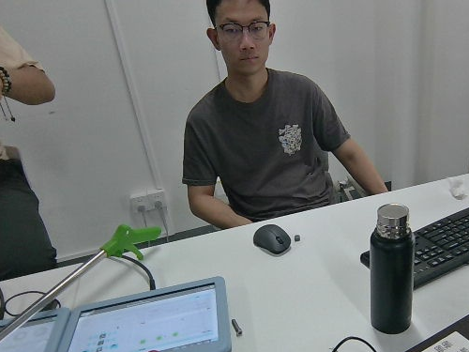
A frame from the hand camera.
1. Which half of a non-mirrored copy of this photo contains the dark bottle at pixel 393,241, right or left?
right
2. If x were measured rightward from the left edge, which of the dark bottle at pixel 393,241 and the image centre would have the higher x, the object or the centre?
the object
